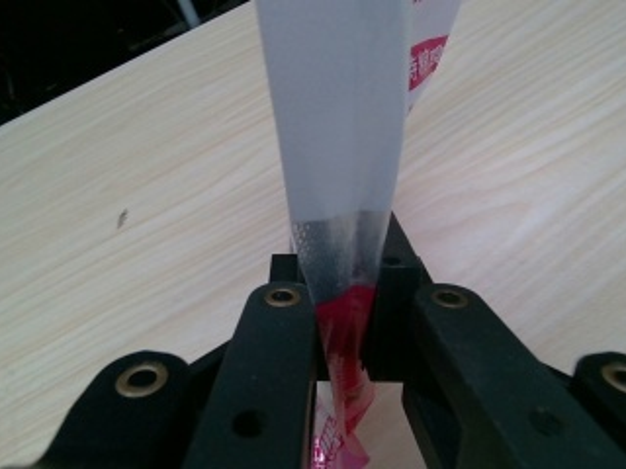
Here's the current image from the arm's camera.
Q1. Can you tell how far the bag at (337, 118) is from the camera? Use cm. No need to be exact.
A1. 6 cm

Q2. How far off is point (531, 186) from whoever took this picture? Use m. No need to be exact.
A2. 0.21 m

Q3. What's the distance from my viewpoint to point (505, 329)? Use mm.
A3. 68 mm

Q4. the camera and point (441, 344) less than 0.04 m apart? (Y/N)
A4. N

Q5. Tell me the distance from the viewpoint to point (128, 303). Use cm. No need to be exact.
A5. 23 cm

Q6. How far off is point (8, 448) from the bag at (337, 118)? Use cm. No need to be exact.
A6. 23 cm

